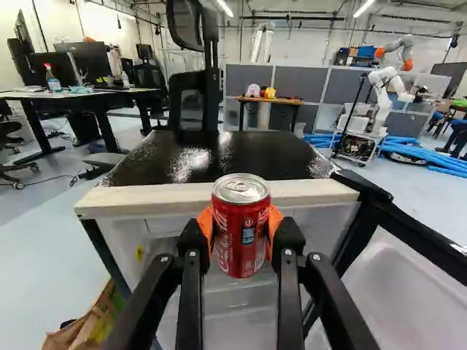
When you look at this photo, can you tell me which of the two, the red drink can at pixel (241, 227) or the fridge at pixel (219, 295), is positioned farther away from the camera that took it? The fridge
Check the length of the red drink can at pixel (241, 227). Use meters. Approximately 0.110 m
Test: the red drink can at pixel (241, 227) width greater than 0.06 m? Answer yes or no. No
